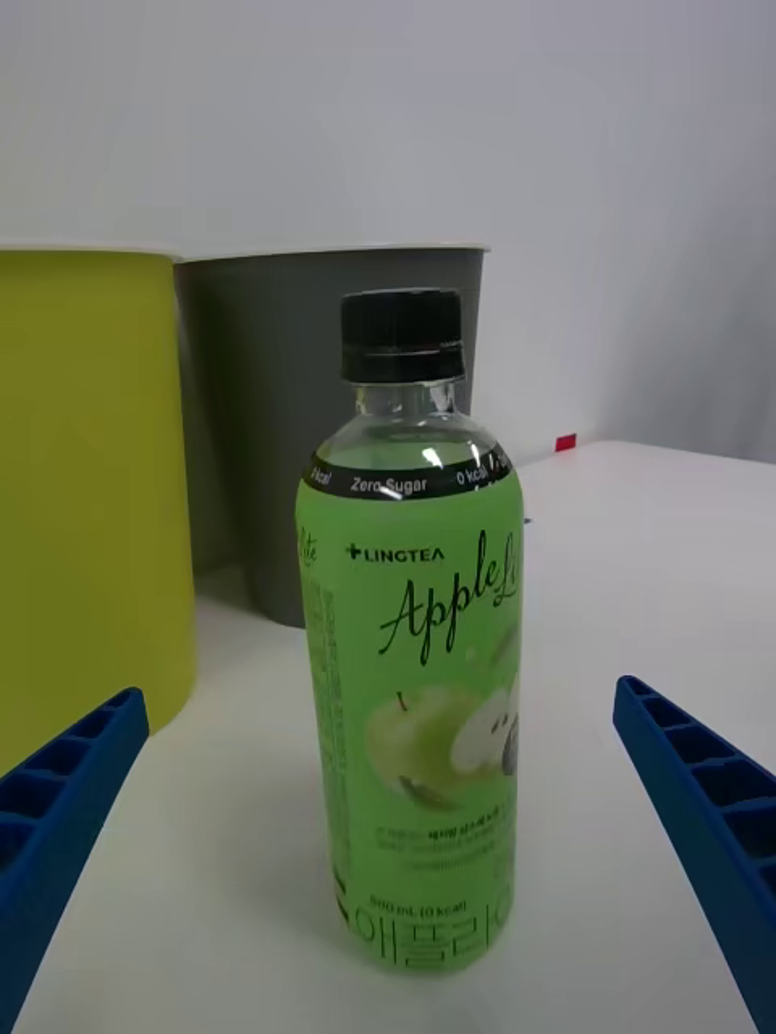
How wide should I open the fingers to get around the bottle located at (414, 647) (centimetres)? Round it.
6 cm

